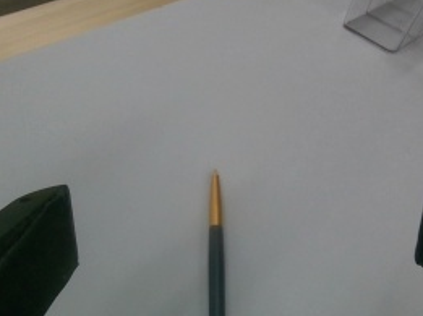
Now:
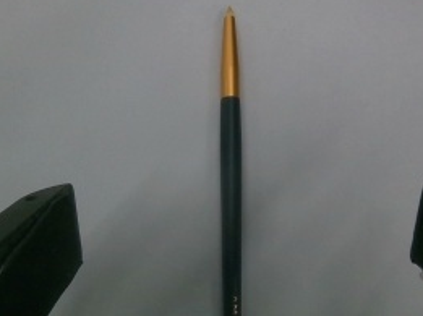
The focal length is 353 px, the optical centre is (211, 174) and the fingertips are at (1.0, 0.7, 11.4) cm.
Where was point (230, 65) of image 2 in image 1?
[216, 205]
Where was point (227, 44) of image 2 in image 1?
[213, 192]
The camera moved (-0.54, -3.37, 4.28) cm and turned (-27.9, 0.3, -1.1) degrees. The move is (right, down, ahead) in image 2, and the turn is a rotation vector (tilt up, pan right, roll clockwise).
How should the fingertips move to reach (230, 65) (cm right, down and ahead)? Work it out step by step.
In image 1: (216, 205)
Lens distortion: small
Without the rotation = (216, 205) rotated by (27.9, -0.3, 1.1) degrees = (216, 25)
Shift in y = 25 - 65 = -40 px
Pixels from centre = 25 - 174 = -149 px
Depth = (focal length × move down - pixels from centre × move ahead) / shift = (353 × (-3.37) - (-149) × 4.28) / (-40) = (-1189.61 - (-637.72)) / (-40) = -551.89 / (-40) = 13.8 cm
Right of the camera = (x - centre x) × depth / focal length = (230 - 211) × 13.8 / 353 = 0.7 cm
Down from the camera = (y - centre y) × depth / focal length = (65 - 174) × 13.8 / 353 = -4.3 cm
From the fingertips = (right, down, depth) - fingertips = (0.7, -4.3, 13.8) - (1.0, 0.7, 11.4) = (-0.3, -5.0, 2.4) cm
If I closed now, would that point be between the fingertips? no
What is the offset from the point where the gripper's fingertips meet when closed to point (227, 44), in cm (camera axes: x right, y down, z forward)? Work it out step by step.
In image 1: (213, 192)
Lens distortion: small
Without the rotation = (213, 192) rotated by (27.9, -0.3, 1.1) degrees = (213, 10)
Shift in y = 10 - 44 = -34 px
Pixels from centre = 10 - 174 = -164 px
Depth = (focal length × move down - pixels from centre × move ahead) / shift = (353 × (-3.37) - (-164) × 4.28) / (-34) = (-1189.61 - (-701.92)) / (-34) = -487.69 / (-34) = 14.3 cm
Right of the camera = (x - centre x) × depth / focal length = (227 - 211) × 14.3 / 353 = 0.6 cm
Down from the camera = (y - centre y) × depth / focal length = (44 - 174) × 14.3 / 353 = -5.3 cm
From the fingertips = (right, down, depth) - fingertips = (0.6, -5.3, 14.3) - (1.0, 0.7, 11.4) = (-0.4, -6.0, 2.9) cm
If I closed now, would that point be between the fingertips? no
